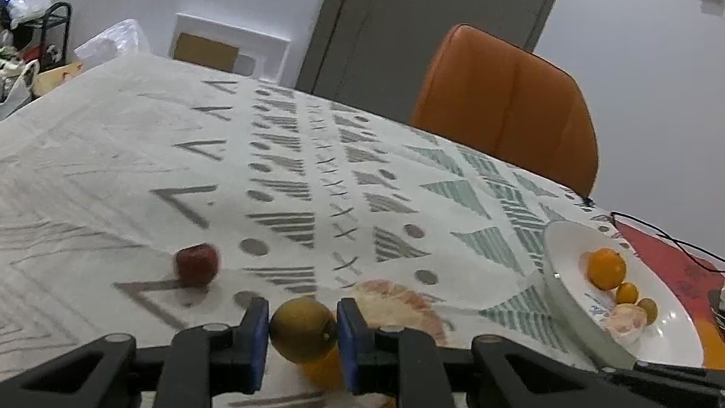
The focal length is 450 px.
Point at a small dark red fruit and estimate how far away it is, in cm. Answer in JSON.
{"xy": [197, 263], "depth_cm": 23.3}
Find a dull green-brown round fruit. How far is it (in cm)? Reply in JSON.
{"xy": [301, 326], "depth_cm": 13.1}
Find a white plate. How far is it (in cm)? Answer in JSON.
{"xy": [672, 340], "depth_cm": 30.7}
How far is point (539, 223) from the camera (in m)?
0.456
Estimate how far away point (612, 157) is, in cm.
113.1
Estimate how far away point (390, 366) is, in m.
0.099
